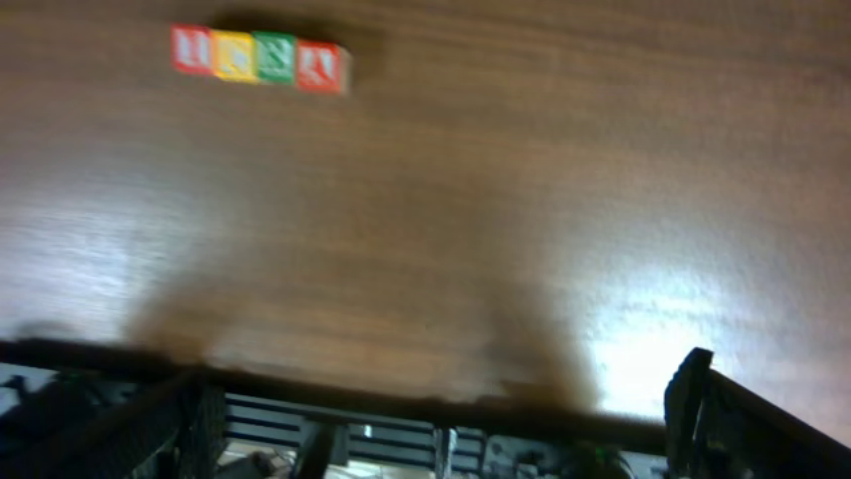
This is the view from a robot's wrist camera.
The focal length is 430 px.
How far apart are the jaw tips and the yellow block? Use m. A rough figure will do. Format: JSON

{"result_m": 0.31}

